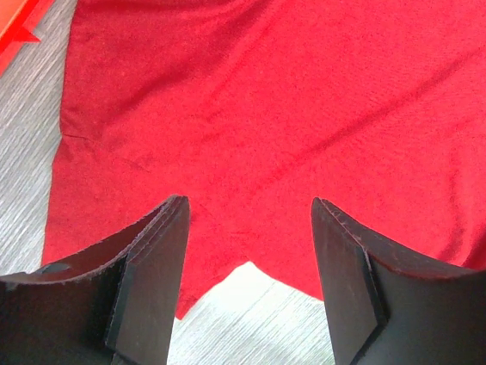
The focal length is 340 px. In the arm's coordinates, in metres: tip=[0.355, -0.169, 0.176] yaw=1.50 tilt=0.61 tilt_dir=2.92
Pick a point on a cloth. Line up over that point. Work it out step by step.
Cloth: at (253, 84)
Spot straight below the gripper: (232, 133)
Error right in the image ~ 0.019 m
Error up in the image ~ 0.042 m
Image right, in the arm's axes = (cos(yaw), sin(yaw)) = (cos(1.50), sin(1.50)) = (0.071, 0.997)
Image up, in the arm's axes = (-sin(yaw), cos(yaw)) = (-0.997, 0.071)
Move = error right * image right + error up * image up = 0.019 * (0.071, 0.997) + 0.042 * (-0.997, 0.071) = (-0.041, 0.022) m
New position = tip + move = (0.355, -0.169) + (-0.041, 0.022) = (0.314, -0.147) m
Length of the move = sqrt((-0.041)**2 + 0.022**2) = 0.047 m
Lined up before the move (within 0.02 m)? 0.047 >= 0.02, so no
